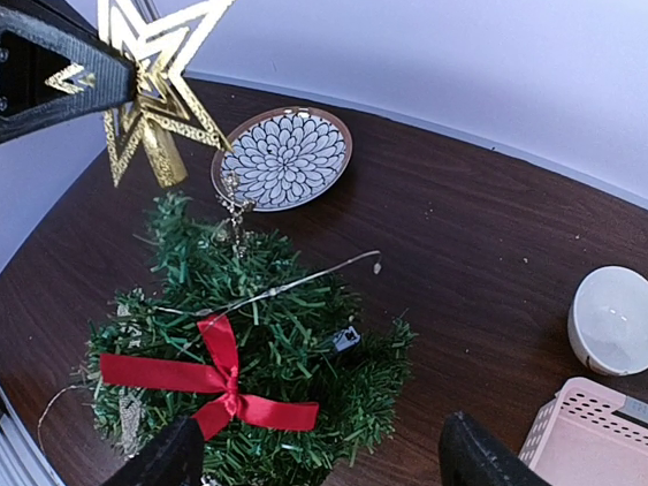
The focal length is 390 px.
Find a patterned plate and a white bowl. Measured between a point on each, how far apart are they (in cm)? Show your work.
Patterned plate: at (290, 153), depth ≈ 58.0 cm
White bowl: at (617, 320), depth ≈ 33.1 cm
Difference across the image ≈ 42.5 cm
Depth difference = 58.0 − 33.1 = 24.9 cm
Distance = √(difference across the image² + depth difference²) = √(42.5² + 24.9²) = 49.3 cm
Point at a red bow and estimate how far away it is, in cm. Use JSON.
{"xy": [121, 371], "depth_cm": 12.5}
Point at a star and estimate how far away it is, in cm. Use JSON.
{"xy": [162, 46], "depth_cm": 12.3}
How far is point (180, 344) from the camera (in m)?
0.155
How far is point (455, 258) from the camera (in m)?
0.443
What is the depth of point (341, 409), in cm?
18.2
